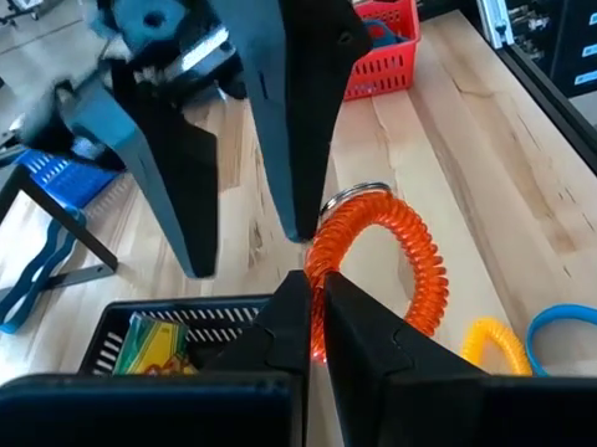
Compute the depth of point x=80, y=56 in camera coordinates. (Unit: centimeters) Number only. 343.4
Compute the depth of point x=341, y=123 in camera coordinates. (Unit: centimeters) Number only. 42.8
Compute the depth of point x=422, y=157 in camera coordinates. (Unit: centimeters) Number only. 36.4
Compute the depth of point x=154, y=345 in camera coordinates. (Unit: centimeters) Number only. 25.4
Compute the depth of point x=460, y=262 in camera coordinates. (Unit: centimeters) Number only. 28.9
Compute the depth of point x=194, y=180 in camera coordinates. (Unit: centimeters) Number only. 15.2
